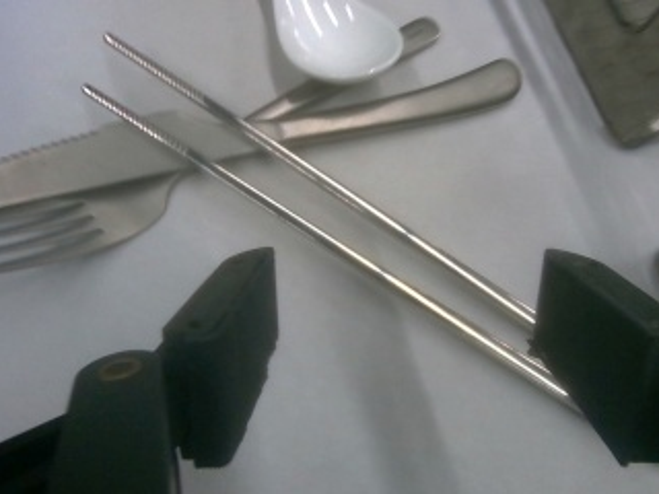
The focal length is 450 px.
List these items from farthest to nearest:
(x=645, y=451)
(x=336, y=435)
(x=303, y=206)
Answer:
(x=303, y=206), (x=336, y=435), (x=645, y=451)

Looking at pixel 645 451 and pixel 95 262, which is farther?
pixel 95 262

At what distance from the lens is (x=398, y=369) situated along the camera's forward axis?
0.506ft

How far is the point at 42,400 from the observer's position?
0.14 m

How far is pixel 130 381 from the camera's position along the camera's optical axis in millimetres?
65

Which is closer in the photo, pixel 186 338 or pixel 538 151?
pixel 186 338

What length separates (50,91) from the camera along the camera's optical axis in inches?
6.79

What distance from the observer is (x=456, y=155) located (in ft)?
0.58

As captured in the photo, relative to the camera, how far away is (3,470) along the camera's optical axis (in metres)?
0.14

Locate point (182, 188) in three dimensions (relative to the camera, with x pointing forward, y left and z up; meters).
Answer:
(0.166, 0.053, 0.021)

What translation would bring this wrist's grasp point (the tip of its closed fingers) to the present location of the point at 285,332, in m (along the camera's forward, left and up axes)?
(0.044, 0.033, -0.023)

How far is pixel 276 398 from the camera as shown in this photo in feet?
0.49

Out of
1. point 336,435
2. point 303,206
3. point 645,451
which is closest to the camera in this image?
point 645,451

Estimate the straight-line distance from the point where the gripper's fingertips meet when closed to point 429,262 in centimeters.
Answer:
5.8

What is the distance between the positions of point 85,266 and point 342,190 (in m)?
0.09

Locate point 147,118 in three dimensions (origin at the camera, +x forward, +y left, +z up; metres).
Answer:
(0.159, 0.062, 0.044)

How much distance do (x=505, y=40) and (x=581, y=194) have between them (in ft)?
0.26

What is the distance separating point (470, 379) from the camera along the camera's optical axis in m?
0.15

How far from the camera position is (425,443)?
0.15 metres

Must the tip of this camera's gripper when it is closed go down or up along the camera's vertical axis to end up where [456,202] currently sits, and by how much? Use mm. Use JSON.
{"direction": "up", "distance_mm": 24}

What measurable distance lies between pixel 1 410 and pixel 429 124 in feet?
0.58

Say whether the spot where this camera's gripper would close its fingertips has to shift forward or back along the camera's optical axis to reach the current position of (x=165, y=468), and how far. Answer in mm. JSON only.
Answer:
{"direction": "back", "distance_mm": 62}

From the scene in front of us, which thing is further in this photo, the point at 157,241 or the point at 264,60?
the point at 264,60

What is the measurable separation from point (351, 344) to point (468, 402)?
0.150 ft

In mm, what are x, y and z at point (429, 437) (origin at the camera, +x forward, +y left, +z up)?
(149, -34, -65)

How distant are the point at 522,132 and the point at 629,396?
0.464 feet

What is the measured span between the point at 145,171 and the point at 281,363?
80mm
